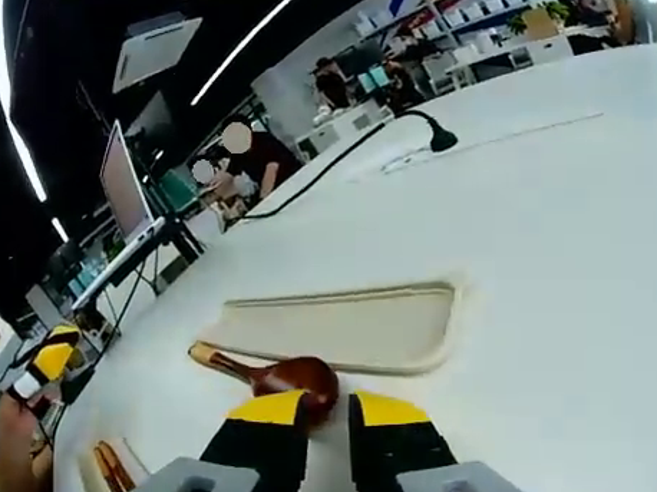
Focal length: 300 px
is point (297, 273) further away than 0.4 m from cam
True or false?
Answer:
false
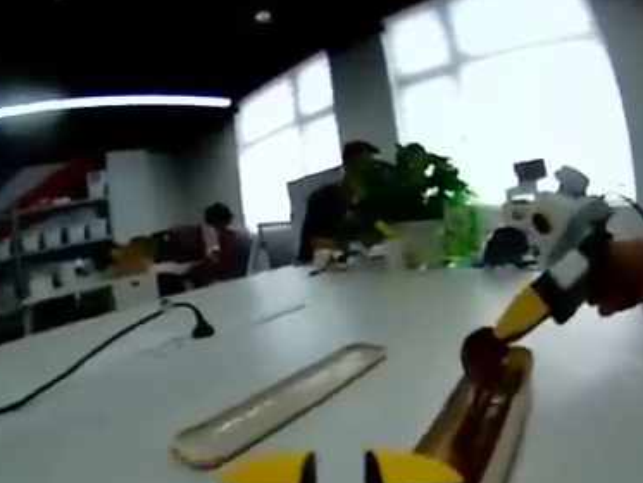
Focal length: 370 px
is point (169, 183) further away than 10 m from cam
True or false?
Answer:
false
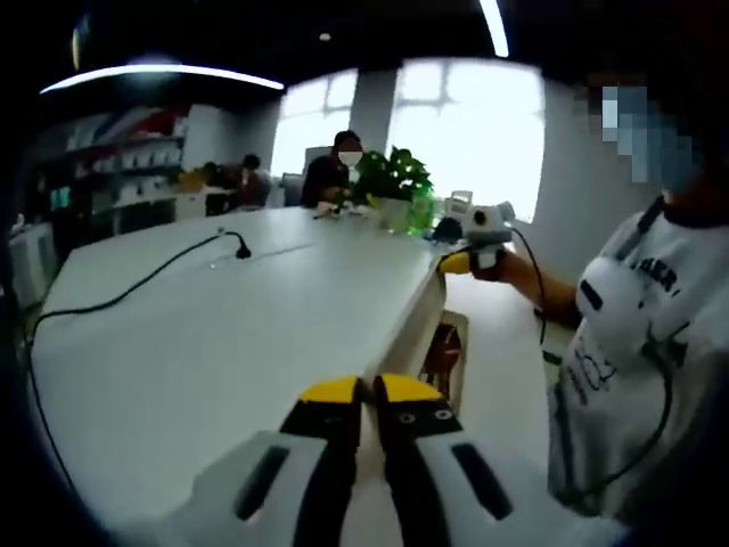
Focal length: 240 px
is point (408, 293) further away than 0.3 m from cam
True or false?
Answer:
true
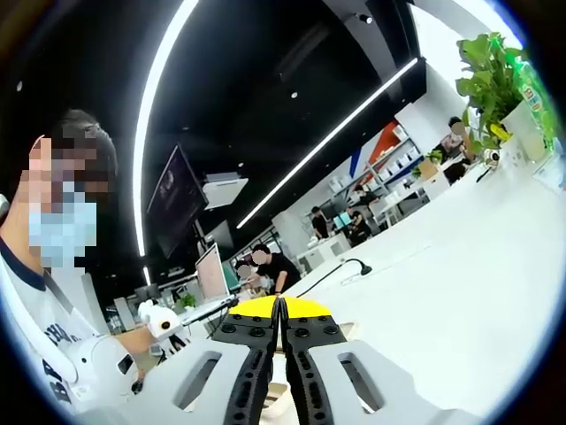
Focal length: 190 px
is point (263, 187) further away than 3 m from cam
True or false?
Answer:
true
